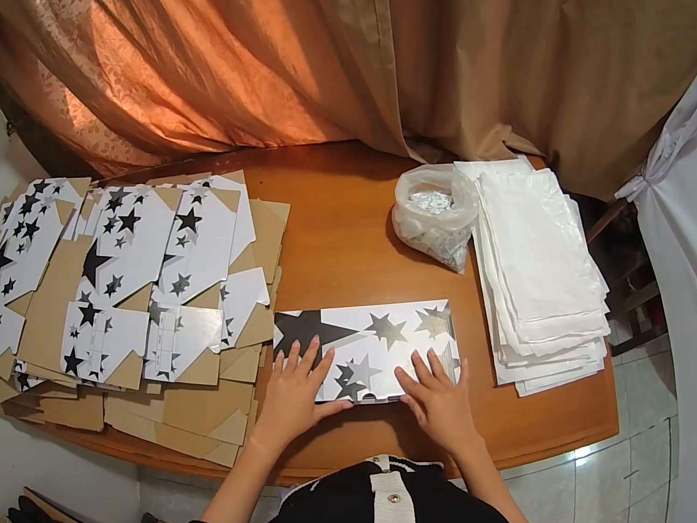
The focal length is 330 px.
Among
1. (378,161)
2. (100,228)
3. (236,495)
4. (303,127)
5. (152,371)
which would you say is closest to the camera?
(236,495)

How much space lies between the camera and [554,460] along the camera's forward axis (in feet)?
3.260

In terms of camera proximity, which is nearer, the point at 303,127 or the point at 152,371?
the point at 152,371

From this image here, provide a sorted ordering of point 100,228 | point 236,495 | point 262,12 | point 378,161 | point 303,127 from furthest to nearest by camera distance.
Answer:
1. point 378,161
2. point 303,127
3. point 100,228
4. point 262,12
5. point 236,495

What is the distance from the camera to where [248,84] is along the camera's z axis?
591 millimetres

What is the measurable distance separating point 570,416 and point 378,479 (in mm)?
438

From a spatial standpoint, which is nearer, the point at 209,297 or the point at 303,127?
the point at 209,297

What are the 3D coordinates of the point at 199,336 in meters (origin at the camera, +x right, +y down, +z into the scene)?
(-0.269, 0.132, 0.541)

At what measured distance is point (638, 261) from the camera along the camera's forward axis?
1060 mm

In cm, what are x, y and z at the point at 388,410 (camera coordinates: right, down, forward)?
(6.7, 25.2, 52.2)

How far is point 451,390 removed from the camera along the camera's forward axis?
40.6cm

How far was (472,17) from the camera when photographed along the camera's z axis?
0.417 m

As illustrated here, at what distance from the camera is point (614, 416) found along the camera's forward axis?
18.51 inches

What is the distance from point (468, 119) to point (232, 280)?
59.3 cm

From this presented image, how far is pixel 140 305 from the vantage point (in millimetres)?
512

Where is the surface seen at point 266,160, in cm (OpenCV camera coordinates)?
(-21.0, -26.1, 80.5)

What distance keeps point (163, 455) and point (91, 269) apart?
0.387 m

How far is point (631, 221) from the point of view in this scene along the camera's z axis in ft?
3.758

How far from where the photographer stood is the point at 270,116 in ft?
2.170

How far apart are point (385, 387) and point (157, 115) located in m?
0.733

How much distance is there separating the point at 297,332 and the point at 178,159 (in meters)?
0.702

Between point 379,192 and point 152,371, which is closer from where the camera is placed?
point 152,371

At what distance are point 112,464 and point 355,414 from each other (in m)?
1.586
